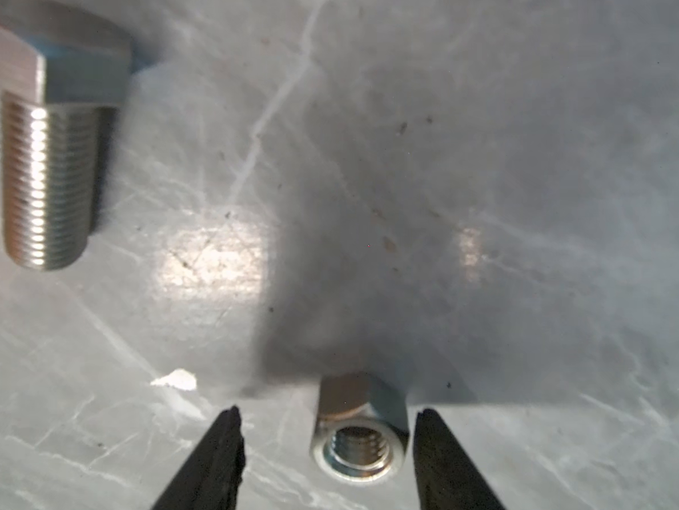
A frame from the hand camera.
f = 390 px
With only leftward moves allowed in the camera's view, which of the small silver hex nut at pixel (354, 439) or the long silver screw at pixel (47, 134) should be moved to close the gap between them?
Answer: the small silver hex nut
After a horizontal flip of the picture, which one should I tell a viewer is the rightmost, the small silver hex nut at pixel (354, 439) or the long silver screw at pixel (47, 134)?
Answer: the long silver screw
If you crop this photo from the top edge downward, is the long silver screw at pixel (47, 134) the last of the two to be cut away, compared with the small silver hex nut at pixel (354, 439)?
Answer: no
